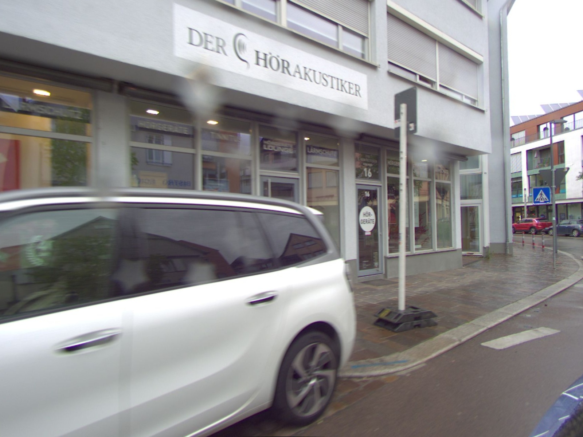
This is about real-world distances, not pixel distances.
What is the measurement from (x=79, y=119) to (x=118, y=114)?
52cm

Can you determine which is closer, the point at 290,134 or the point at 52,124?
the point at 52,124

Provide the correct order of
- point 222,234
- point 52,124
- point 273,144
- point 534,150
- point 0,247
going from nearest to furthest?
1. point 0,247
2. point 222,234
3. point 52,124
4. point 273,144
5. point 534,150

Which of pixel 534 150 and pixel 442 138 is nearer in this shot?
pixel 442 138

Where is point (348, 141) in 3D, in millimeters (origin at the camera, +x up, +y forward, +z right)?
(1695, 8301, 1302)

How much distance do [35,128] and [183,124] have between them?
2.04 m

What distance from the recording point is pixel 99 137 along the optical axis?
507 cm

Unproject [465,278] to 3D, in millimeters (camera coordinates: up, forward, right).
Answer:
(-1444, 9267, 4400)

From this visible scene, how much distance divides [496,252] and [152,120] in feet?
46.0

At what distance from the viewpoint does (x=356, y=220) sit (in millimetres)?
8531

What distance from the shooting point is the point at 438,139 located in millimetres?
9066

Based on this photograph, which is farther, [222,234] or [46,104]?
[46,104]

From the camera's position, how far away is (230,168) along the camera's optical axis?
981 centimetres

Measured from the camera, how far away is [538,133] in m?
40.9

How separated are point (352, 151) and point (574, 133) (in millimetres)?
39162

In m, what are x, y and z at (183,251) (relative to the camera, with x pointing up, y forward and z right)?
(-0.31, 3.49, -1.04)

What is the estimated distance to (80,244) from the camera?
5.68 feet

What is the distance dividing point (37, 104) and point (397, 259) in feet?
26.3

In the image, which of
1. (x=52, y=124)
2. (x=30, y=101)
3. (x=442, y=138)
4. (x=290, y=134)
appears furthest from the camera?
(x=442, y=138)

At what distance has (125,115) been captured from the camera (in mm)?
5281

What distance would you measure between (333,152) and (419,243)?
13.6 feet

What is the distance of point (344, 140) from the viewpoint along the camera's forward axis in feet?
27.1

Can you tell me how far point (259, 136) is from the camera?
675 cm
